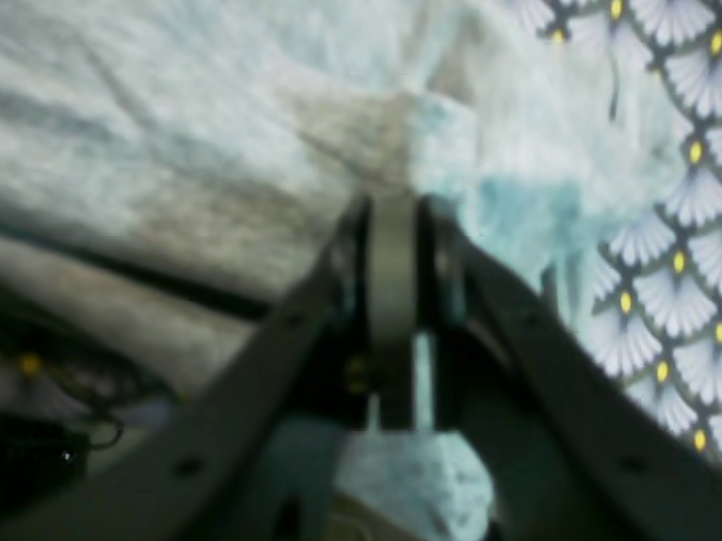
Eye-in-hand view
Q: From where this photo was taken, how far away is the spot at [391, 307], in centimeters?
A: About 9 cm from the camera.
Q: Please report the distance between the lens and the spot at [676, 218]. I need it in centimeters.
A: Its depth is about 19 cm.
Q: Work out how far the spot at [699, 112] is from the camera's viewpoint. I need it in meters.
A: About 0.19 m.
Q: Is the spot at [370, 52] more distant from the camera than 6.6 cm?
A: yes
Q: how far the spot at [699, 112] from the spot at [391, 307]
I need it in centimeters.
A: The distance is about 16 cm.
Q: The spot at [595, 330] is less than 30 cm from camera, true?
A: yes
